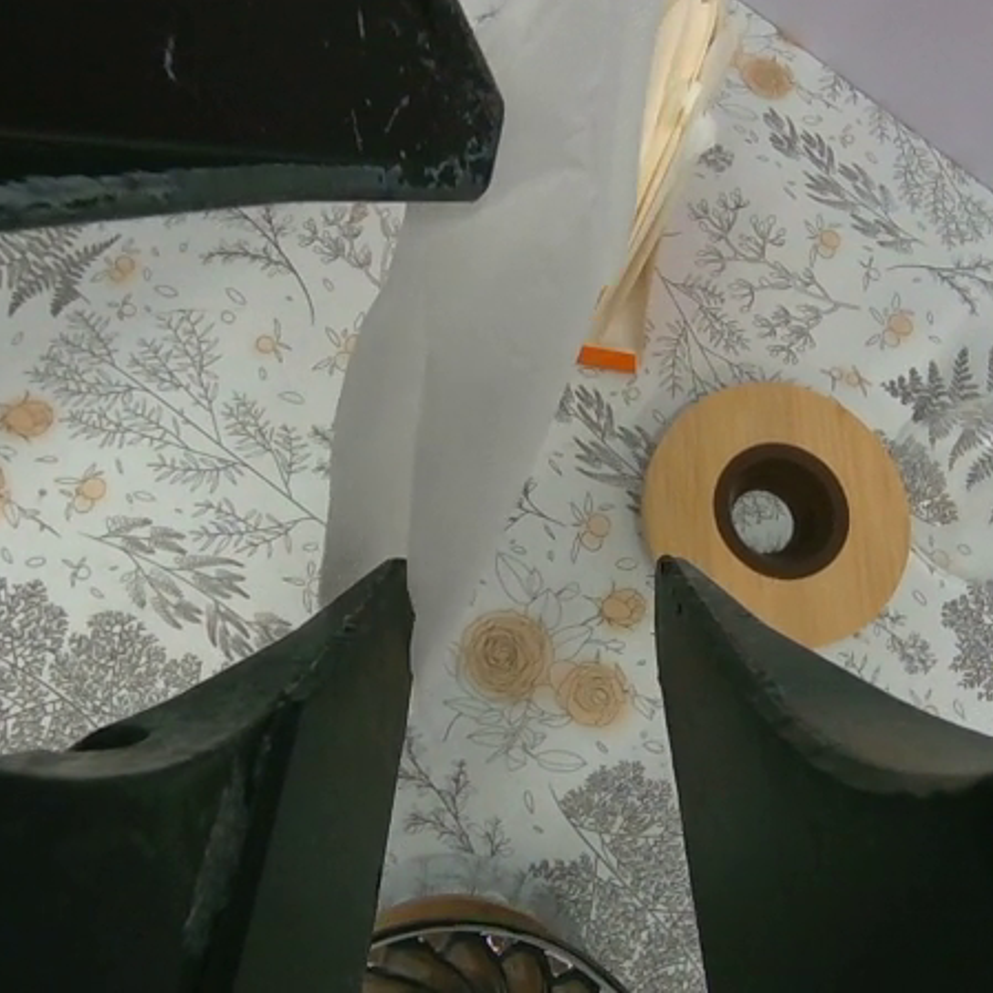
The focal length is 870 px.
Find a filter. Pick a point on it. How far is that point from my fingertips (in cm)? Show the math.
Where the fingertips would meet: at (529, 584), depth ≈ 14.9 cm
Filter: at (487, 308), depth ≈ 12.3 cm
Forward = object depth - fingertip depth = 12.3 - 14.9 = -2.6 cm
Right of the fingertips ≈ -0.6 cm
Down from the fingertips ≈ -4.3 cm
Distance = √(forward² + right² + down²) = √((-2.6)² + (-0.6)² + (-4.3)²) = 5.1 cm
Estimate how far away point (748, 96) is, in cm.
47.7
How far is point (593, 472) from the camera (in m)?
0.400
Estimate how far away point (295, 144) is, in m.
0.084
